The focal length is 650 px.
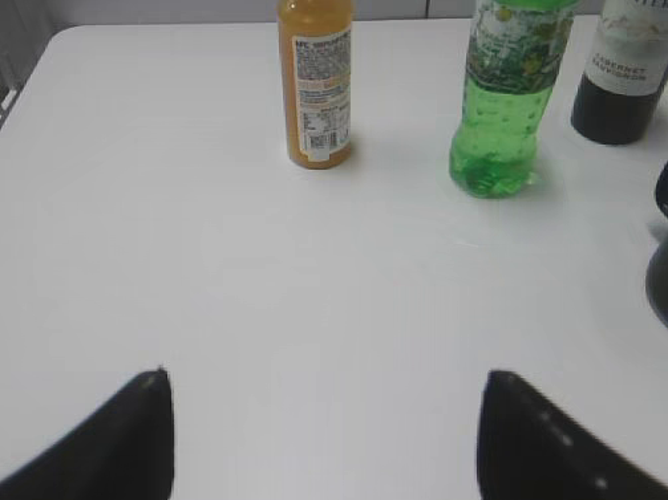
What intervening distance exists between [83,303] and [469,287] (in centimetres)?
25.7

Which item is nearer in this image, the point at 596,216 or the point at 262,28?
the point at 596,216

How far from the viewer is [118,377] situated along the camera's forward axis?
390mm

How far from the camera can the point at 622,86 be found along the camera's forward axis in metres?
0.491

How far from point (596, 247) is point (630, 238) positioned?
0.026m

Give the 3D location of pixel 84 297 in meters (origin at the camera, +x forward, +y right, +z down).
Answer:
(0.431, -0.166, 0.032)

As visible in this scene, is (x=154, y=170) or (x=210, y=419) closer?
(x=210, y=419)

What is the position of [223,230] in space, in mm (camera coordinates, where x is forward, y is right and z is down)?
(476, -81, -15)

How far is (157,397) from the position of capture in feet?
0.345

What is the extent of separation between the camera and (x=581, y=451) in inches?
3.57

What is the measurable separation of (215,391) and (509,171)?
25.7cm

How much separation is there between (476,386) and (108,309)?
238 mm

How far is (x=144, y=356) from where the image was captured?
40.1 centimetres

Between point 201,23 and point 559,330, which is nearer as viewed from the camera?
point 559,330

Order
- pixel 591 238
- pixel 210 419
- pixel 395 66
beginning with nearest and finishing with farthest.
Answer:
pixel 210 419 → pixel 591 238 → pixel 395 66

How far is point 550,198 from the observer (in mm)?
499

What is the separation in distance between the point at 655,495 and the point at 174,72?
0.605 m

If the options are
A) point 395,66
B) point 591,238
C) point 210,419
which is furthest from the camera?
point 395,66

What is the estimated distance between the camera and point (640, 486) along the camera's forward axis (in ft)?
0.271

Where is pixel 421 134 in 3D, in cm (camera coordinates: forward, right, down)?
(55.6, 7.4, -9.8)

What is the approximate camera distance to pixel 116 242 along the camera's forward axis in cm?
46.5

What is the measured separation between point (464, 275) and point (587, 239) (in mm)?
96

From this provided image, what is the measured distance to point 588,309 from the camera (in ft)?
1.402
